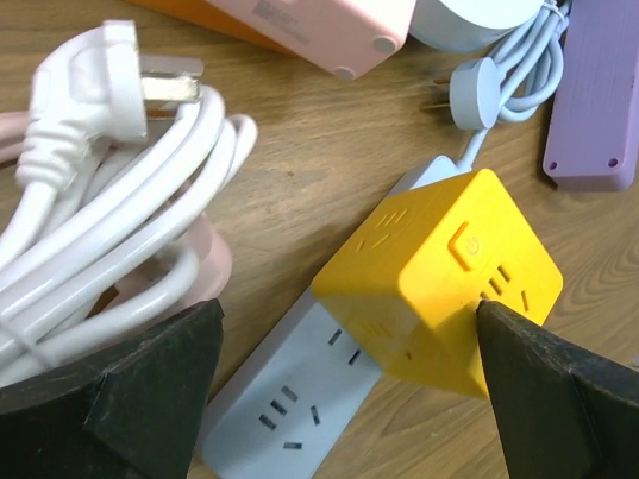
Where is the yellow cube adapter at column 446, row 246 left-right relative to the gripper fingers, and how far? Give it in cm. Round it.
Right 3 centimetres

